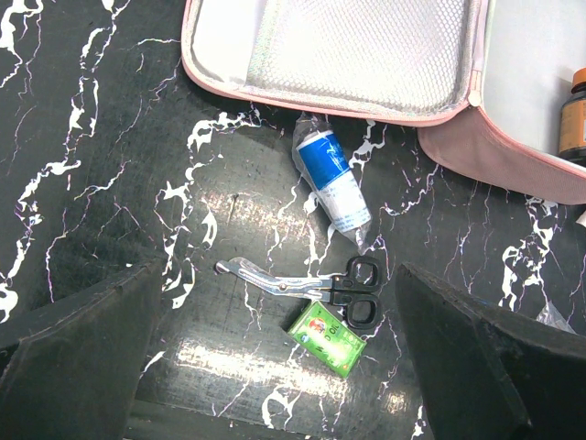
[request] Find the depth of point (47, 156). Measure in inches. Format: JSON
[reply] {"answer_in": 10.9}
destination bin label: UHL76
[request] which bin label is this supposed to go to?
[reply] UHL76
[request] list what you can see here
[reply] A pink-trimmed case with a mesh pocket, a blue and white wrapped roll, black-handled scissors, a small green box, a brown bottle and dark gripper fingers on a black marbled surface.
[request] Quick check: how far is point (455, 350) from the small green box at (326, 338)? Measure in inches. Format: JSON
[reply] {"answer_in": 8.6}
[request] Tell me the distance from the viewpoint to point (455, 350). Measure in inches. Format: JSON
[reply] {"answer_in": 4.0}
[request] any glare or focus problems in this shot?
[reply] some glare on the tabletop, focus is fine
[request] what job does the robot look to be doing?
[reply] It looks like packing or unpacking a first aid style case.
[request] please estimate depth for the small green box at (326, 338)
Measure in inches. Format: JSON
[reply] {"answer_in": 12.2}
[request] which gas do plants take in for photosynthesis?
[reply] carbon dioxide
